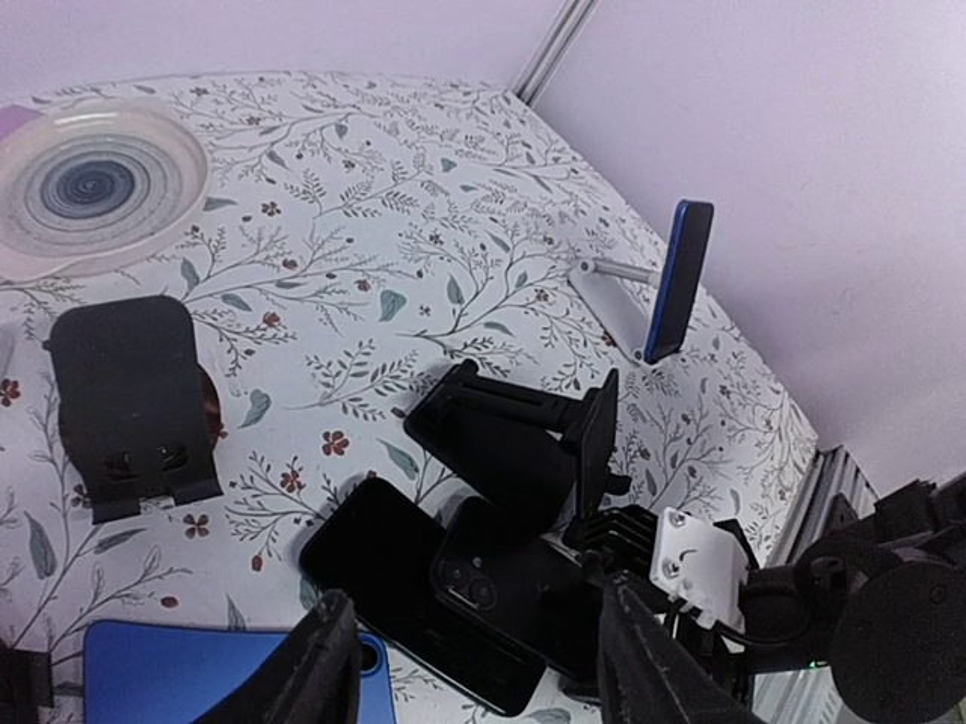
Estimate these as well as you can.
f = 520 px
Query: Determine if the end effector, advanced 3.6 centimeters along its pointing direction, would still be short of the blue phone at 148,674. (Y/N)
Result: N
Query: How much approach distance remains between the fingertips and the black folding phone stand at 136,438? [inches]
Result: 4.0 inches
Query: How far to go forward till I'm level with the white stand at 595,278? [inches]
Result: 16.8 inches
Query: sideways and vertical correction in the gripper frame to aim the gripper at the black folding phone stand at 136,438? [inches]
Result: left: 6.2 inches, down: 1.3 inches
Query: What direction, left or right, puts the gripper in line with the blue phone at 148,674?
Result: left
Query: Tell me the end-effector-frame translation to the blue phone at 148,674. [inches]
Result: left: 5.8 inches, down: 4.4 inches, forward: 1.0 inches
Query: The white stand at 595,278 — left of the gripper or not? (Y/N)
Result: N
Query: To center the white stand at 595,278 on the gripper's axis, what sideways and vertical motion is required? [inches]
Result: right: 4.5 inches, down: 2.4 inches
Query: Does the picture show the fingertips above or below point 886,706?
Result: above
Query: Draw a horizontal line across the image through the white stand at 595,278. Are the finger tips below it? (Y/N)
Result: Y
